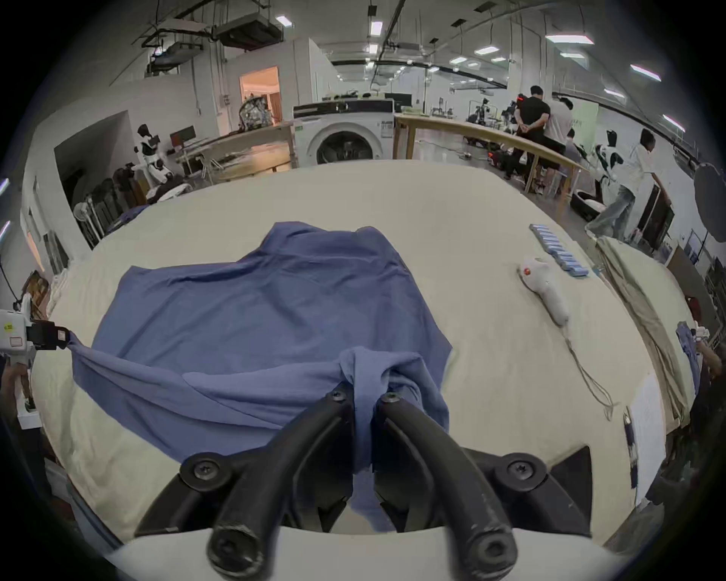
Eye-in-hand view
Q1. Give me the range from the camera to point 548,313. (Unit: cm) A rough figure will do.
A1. 25cm

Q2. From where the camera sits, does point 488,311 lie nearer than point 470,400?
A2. no

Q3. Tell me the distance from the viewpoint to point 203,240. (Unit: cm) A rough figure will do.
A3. 41cm

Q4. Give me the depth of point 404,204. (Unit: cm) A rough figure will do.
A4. 47cm

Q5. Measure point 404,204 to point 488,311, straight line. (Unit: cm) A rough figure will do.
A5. 32cm

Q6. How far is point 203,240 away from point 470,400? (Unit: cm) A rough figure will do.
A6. 58cm

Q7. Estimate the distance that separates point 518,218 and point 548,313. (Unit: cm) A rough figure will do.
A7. 33cm

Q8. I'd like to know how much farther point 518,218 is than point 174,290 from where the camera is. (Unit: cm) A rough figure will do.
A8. 16cm

